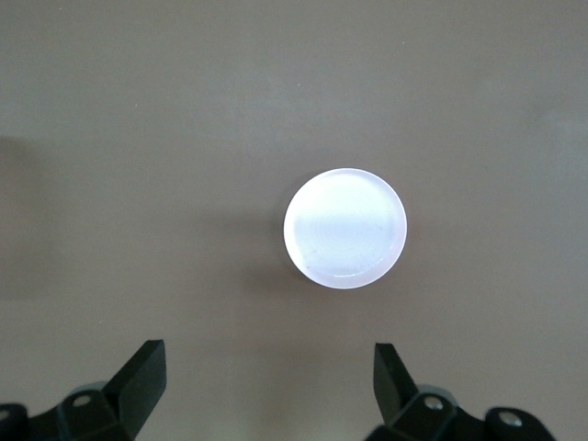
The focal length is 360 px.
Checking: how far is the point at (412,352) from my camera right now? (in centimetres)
59.0 centimetres
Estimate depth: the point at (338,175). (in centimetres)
52.5 centimetres
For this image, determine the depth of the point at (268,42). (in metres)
0.506 metres
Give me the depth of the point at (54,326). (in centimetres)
57.9 centimetres
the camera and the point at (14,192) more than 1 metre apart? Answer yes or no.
no
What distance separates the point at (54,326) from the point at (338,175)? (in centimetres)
52.3 centimetres
